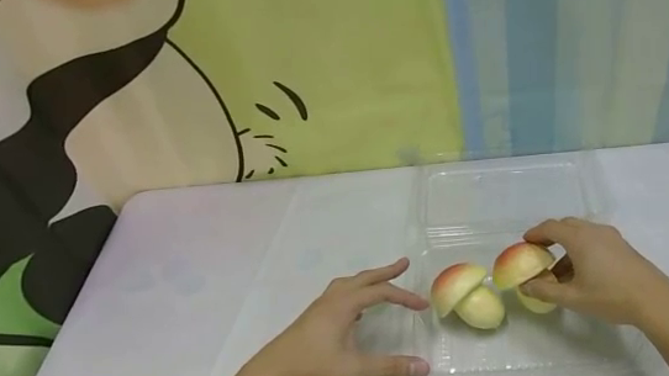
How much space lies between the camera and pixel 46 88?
0.679m

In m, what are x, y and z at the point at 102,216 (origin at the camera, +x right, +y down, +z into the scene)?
(-0.272, 0.036, 0.792)

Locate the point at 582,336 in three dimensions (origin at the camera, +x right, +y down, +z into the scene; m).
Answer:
(0.237, 0.161, 0.527)

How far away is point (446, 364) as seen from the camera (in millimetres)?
548

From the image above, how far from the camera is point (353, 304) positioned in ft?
1.648

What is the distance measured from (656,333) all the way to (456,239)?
0.902 feet

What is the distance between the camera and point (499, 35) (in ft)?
1.945

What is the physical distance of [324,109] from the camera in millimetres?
696

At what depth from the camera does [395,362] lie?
0.475 metres

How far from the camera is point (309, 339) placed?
0.483m

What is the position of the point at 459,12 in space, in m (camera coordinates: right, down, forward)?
(0.127, -0.202, 0.580)

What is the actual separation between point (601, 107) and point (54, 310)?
65.5 cm

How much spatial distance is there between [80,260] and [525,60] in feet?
1.830

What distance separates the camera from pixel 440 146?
735 millimetres

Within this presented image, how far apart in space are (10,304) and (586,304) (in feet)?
1.809

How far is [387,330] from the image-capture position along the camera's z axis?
0.586m

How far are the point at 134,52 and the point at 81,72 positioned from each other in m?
0.067
